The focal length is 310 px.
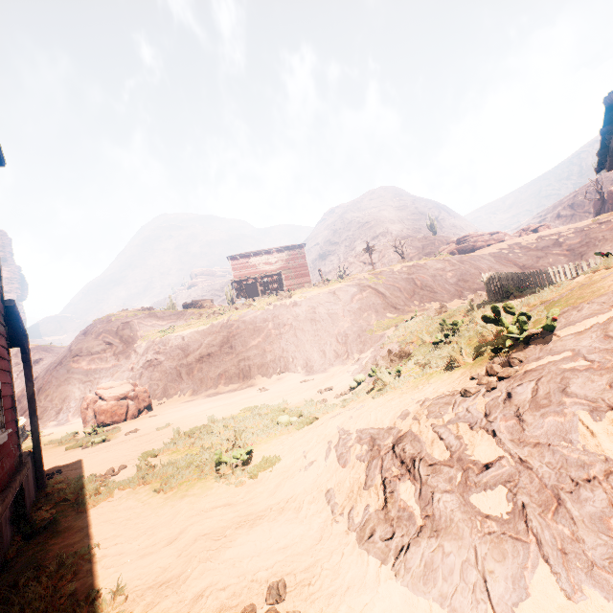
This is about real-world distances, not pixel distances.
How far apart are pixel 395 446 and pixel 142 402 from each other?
16.4 metres

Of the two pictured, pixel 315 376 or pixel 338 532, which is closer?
pixel 338 532

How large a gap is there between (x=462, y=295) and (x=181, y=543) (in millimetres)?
21900

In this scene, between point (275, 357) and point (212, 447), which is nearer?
point (212, 447)

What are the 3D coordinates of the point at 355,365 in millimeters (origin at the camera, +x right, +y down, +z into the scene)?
(2056, 2455, 12773)

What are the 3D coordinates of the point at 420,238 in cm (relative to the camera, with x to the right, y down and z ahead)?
(1882, -1135, 5081)

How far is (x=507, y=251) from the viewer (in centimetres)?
3052

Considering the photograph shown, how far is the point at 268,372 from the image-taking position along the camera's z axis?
19422mm

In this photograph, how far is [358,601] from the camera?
2.49m

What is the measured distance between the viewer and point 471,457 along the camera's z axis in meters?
2.86

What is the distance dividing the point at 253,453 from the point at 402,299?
59.9ft

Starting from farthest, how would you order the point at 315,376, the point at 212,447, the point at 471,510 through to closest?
the point at 315,376
the point at 212,447
the point at 471,510

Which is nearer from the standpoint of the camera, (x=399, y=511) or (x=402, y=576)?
(x=402, y=576)

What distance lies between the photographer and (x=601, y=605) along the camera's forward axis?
1.74m

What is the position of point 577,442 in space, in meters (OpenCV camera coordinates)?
(2.09, 1.06, 2.37)

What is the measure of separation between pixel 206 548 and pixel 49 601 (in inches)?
59.1

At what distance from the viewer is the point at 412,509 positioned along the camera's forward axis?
9.57 ft

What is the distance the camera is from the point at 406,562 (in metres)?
2.63

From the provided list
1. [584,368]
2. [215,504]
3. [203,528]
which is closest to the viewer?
[584,368]

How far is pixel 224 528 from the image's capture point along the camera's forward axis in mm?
3979

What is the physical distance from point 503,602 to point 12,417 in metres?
7.24

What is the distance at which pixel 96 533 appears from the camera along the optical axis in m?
4.57

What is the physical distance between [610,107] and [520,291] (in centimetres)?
484
